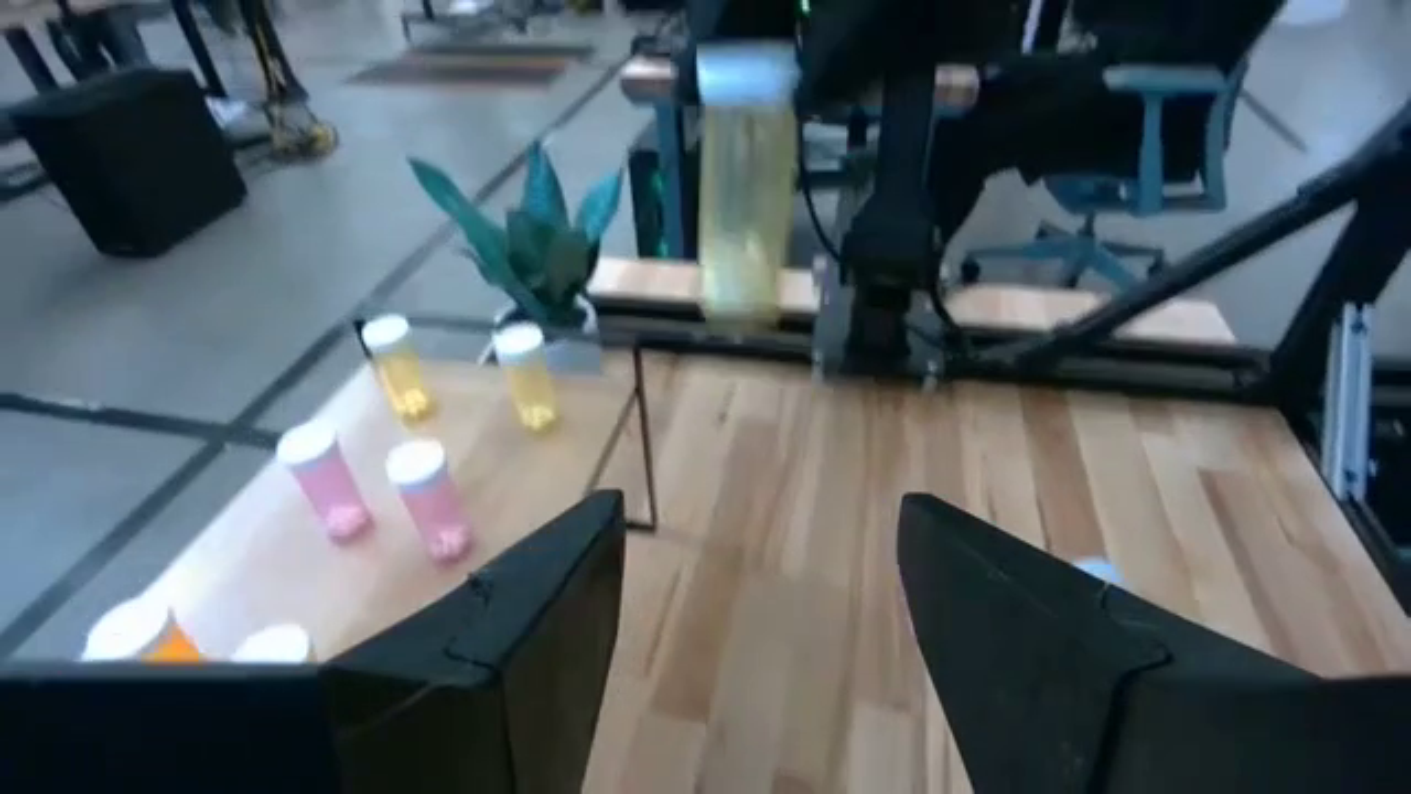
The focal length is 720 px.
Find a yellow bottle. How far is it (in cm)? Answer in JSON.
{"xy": [389, 329], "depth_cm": 42.6}
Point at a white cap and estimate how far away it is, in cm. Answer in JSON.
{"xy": [419, 455], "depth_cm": 33.7}
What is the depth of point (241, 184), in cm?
313.8
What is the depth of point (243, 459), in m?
1.897
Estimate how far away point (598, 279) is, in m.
0.864
